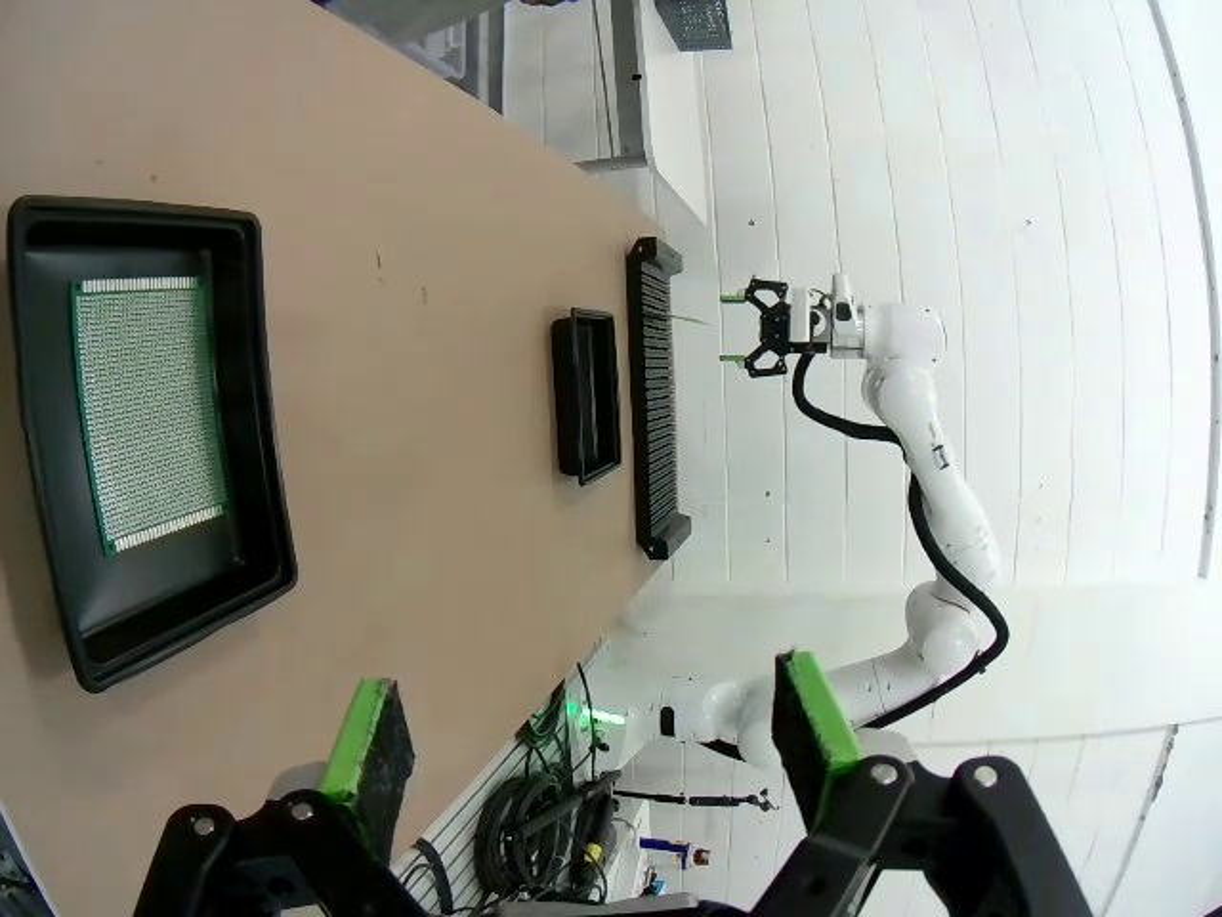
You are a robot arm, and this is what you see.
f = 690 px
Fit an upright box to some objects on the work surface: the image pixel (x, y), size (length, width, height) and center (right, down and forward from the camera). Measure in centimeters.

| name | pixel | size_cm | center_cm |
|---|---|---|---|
| black plastic tray | [121, 616] | [18.9, 13.2, 3.0] | [-19.9, -1.4, 25.1] |

